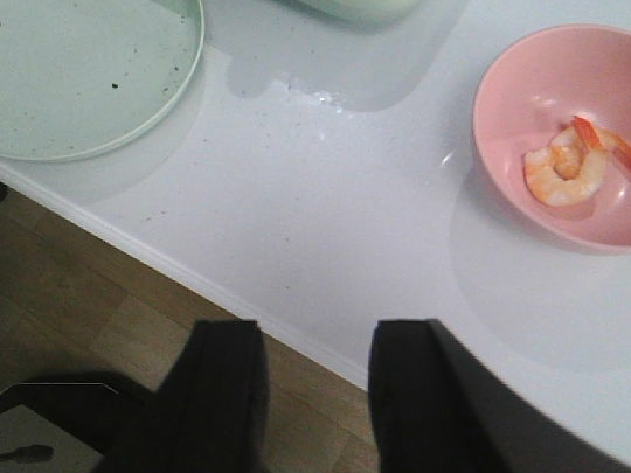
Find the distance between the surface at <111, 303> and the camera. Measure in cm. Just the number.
116.3
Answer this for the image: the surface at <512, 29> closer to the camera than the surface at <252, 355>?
no
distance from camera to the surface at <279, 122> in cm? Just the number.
37.1
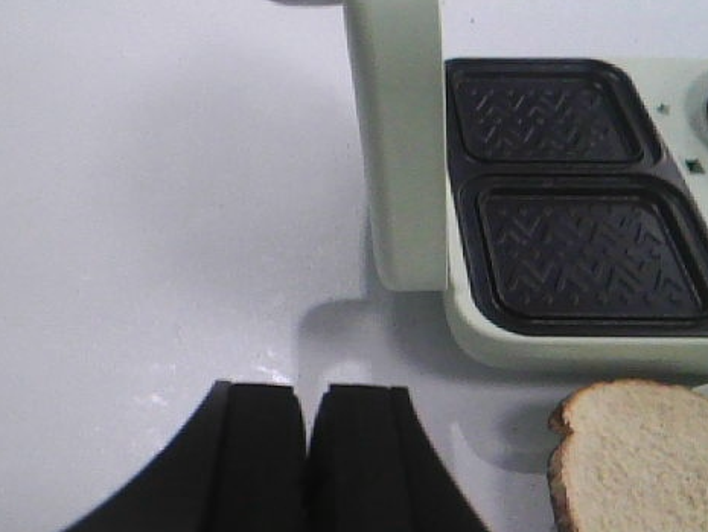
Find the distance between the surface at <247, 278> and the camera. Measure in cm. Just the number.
47.3
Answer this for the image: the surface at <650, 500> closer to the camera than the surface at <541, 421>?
yes
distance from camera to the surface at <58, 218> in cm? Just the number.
49.9
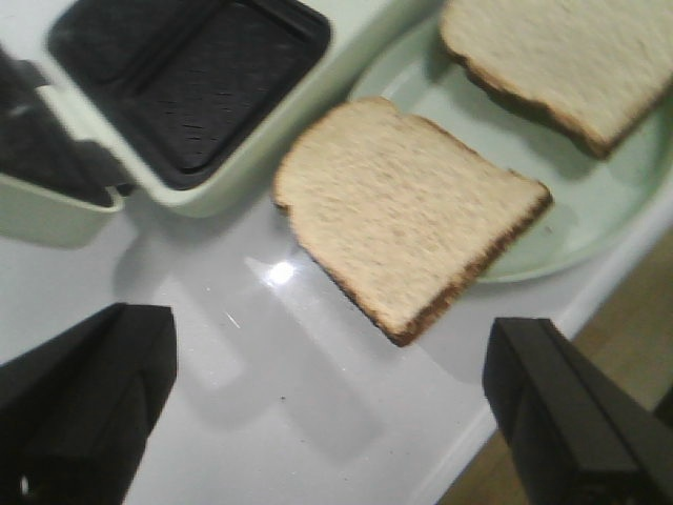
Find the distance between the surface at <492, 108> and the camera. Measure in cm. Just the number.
31.2
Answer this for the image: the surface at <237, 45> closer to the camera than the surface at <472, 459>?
no
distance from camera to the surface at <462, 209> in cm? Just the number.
27.1
